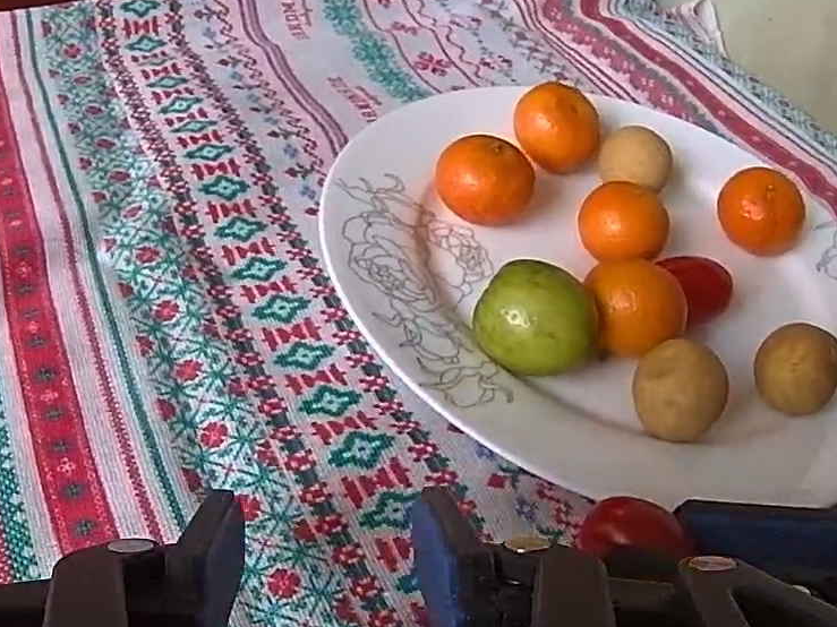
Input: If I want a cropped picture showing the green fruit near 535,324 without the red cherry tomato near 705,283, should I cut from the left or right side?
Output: Right
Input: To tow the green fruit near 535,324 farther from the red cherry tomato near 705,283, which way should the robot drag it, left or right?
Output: Left
